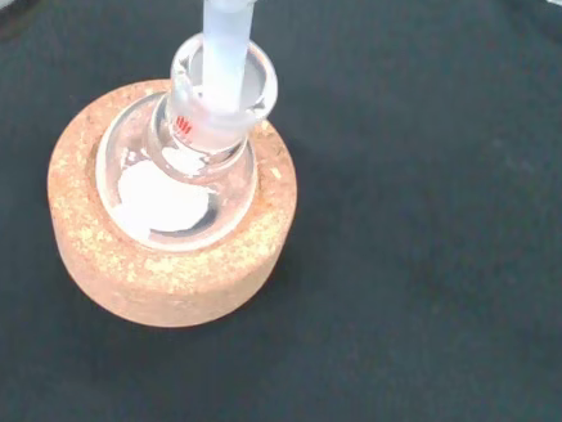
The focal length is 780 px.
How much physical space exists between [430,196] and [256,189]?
3.06 inches

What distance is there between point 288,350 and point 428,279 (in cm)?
5.9

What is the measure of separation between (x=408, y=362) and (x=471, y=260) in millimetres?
47

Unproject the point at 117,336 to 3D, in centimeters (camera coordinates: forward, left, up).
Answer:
(25.2, 5.3, -4.1)

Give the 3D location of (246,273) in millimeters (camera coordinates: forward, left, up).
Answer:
(242, 11, -19)

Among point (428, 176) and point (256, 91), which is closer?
point (256, 91)

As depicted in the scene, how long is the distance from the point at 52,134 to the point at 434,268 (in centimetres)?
14.6

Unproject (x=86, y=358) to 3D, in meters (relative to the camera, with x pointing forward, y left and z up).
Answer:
(0.247, 0.062, -0.047)

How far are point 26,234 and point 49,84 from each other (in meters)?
0.063

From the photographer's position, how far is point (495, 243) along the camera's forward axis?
294 millimetres

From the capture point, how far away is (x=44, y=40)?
0.300 m

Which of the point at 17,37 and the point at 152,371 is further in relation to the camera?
the point at 17,37

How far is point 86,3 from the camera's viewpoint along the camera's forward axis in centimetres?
31.2

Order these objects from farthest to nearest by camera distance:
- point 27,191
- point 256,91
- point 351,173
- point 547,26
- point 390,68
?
1. point 547,26
2. point 390,68
3. point 351,173
4. point 27,191
5. point 256,91

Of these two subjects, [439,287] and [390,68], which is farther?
[390,68]

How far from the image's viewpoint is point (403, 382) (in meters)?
0.263

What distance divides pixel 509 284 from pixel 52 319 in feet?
0.524

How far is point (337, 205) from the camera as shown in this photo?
0.289 m

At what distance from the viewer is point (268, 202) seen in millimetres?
253

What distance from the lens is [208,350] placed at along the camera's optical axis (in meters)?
0.255

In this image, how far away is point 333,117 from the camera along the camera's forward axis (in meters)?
0.307

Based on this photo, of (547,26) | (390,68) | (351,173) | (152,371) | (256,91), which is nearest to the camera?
(256,91)

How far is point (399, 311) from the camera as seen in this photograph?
27.4cm
